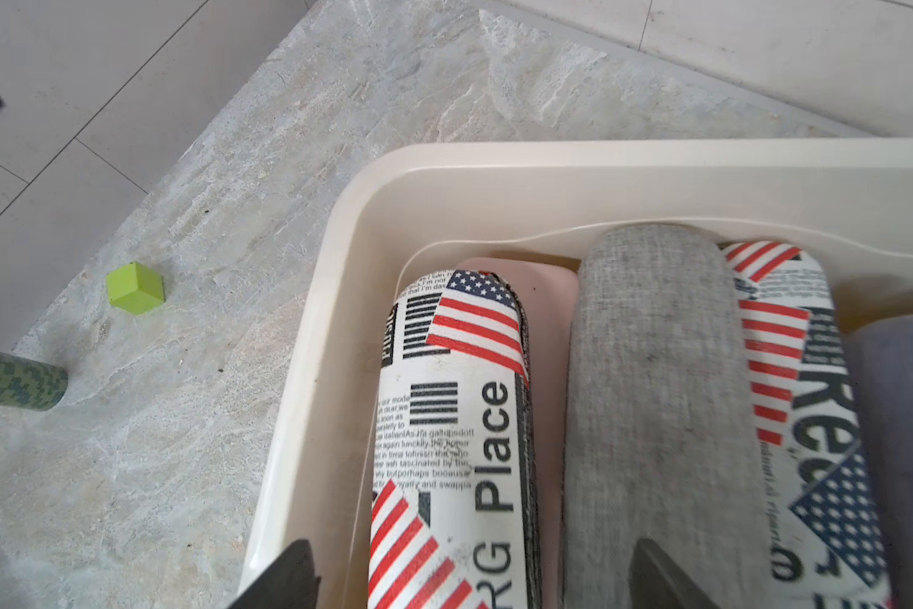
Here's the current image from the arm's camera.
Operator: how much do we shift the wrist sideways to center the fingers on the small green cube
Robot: 12.3 inches left
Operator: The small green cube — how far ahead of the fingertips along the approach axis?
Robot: 11.6 inches
